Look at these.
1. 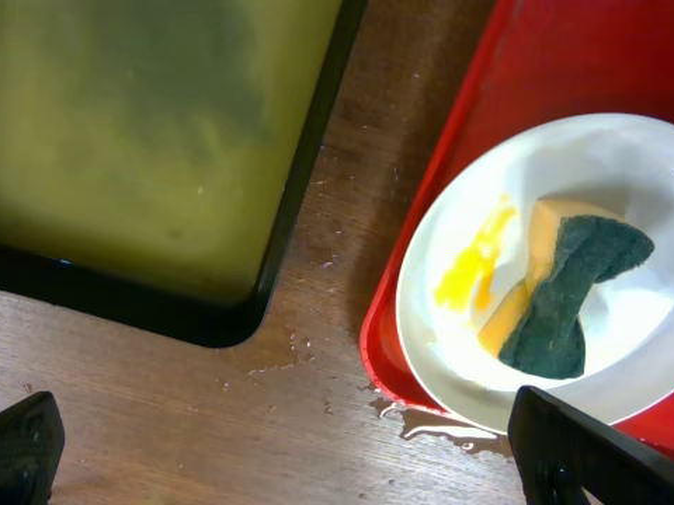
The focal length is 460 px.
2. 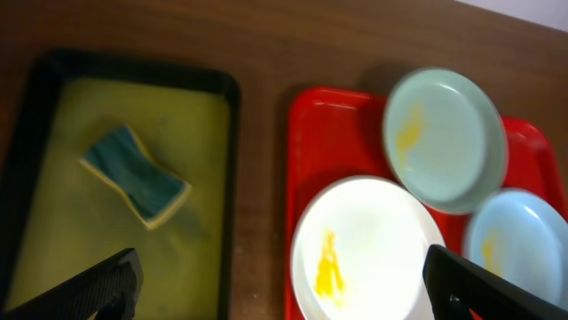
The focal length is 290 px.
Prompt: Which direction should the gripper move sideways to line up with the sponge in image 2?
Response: left

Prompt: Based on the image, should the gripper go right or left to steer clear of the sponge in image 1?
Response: left

